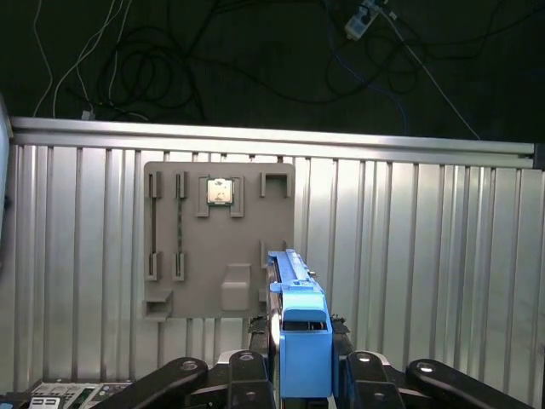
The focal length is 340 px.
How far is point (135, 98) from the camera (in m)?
1.28
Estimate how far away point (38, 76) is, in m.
1.27
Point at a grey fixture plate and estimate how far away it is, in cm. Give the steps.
Location: (217, 247)
Edges: (215, 318), (217, 163)
Span in pixels = √((217 - 215)² + (318 - 163)²) = 155 px
Actual span ≈ 21.8 cm
Depth = focal length · actual span / span in pixels = 340 · 21.8 / 155 = 47.8 cm
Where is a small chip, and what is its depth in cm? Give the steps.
Location: (220, 192)
Edges: (220, 178), (220, 204)
Span in pixels = 204 - 178 = 26 px
Actual span ≈ 3.6 cm
Depth = focal length · actual span / span in pixels = 340 · 3.6 / 26 = 47.1 cm
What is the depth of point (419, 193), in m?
0.49
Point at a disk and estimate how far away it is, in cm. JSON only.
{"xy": [294, 282], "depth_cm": 16.5}
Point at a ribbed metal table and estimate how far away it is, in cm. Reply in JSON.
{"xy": [409, 256], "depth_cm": 49.6}
